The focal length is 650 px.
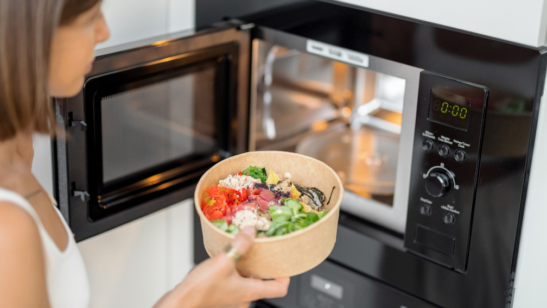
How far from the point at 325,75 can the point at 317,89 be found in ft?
0.13

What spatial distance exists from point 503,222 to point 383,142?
0.50 m

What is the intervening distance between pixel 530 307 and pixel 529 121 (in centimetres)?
32

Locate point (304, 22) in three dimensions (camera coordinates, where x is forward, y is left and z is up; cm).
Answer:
(106, -5, 21)

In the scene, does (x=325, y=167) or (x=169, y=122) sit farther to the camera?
(x=169, y=122)

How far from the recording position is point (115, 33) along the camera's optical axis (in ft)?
3.70

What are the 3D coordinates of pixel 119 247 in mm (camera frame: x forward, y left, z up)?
(1276, 303, -185)

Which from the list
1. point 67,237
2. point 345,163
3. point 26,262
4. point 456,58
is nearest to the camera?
point 26,262

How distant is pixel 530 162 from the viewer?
0.87 meters

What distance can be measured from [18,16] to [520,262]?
0.74 metres

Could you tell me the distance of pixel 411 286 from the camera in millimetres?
1061

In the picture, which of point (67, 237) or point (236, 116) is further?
point (236, 116)

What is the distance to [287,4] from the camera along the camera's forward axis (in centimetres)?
107

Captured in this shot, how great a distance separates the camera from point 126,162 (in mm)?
1060

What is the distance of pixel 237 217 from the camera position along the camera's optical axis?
29.6 inches

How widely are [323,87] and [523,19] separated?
66 centimetres

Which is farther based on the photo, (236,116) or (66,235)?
(236,116)

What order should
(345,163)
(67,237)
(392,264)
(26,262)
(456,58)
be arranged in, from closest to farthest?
(26,262)
(67,237)
(456,58)
(392,264)
(345,163)

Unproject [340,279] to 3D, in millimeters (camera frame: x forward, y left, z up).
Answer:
(1163, -119, -223)

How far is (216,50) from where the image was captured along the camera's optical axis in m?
1.08

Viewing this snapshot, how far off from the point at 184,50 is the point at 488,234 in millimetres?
532

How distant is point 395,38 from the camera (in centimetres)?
96

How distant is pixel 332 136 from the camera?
139 cm
